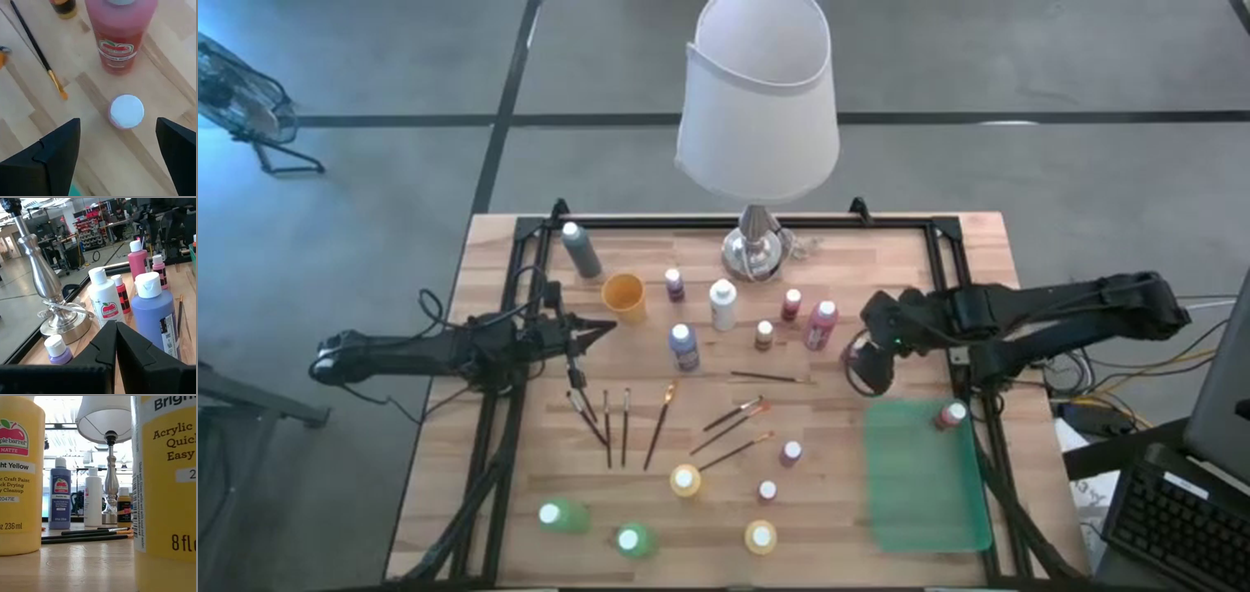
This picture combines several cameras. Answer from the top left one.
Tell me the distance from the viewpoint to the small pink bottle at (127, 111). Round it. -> about 14 cm
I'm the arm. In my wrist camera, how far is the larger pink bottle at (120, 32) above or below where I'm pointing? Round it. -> 5 cm up
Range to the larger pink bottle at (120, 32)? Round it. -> about 12 cm
